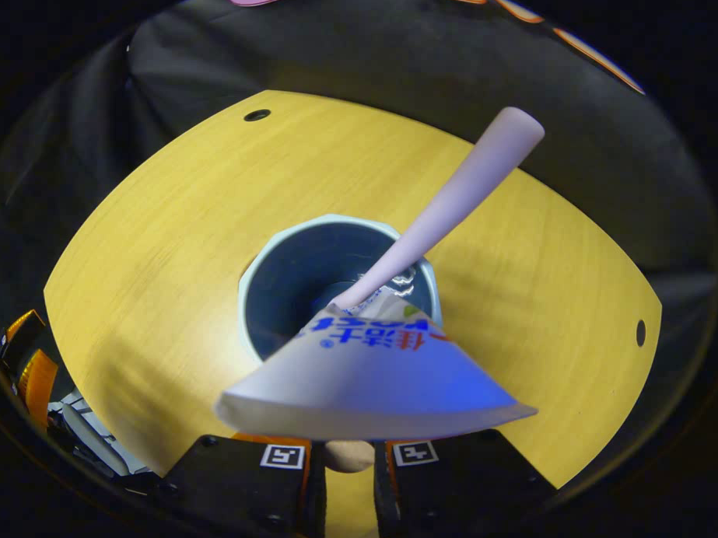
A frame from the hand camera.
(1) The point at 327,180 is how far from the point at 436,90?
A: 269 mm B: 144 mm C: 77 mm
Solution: A
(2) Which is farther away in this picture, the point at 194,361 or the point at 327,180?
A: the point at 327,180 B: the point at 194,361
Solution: A
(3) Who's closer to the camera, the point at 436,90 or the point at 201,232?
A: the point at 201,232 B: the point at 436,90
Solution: A
